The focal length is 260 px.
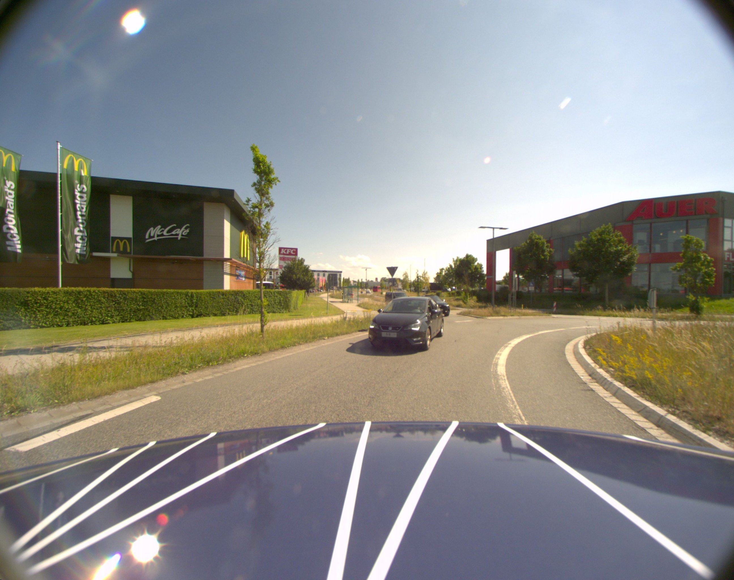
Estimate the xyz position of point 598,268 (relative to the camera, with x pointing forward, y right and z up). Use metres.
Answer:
(25.36, 22.66, 2.36)

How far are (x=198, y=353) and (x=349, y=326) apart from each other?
6274mm

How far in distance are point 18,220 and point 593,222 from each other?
173ft

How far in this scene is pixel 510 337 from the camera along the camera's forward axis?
9649 millimetres

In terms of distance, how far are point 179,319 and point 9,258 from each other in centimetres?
1110

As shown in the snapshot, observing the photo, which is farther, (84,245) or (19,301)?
(84,245)

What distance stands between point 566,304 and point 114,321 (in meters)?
38.0

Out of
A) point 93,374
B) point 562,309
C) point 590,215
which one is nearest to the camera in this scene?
point 93,374

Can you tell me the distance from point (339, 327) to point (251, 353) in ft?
13.8

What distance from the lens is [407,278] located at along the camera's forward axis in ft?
252

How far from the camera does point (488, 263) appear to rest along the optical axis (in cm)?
5216

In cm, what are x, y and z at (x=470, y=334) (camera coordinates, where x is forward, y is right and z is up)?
(1062, 421, -171)

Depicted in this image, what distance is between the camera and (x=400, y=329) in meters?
7.06

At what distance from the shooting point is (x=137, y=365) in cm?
556

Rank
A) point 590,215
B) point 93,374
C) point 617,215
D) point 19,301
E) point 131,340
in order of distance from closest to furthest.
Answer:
point 93,374, point 131,340, point 19,301, point 617,215, point 590,215

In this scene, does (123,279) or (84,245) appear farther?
(123,279)

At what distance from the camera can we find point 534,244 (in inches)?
1307

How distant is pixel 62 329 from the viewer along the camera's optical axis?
10614mm

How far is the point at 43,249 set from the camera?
18.5m

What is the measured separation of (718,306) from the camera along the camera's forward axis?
22.7 metres

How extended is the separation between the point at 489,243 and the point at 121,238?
5409 cm

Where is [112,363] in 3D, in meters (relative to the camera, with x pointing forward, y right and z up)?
(5.69, -5.64, -1.55)

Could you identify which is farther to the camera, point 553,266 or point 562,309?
point 553,266
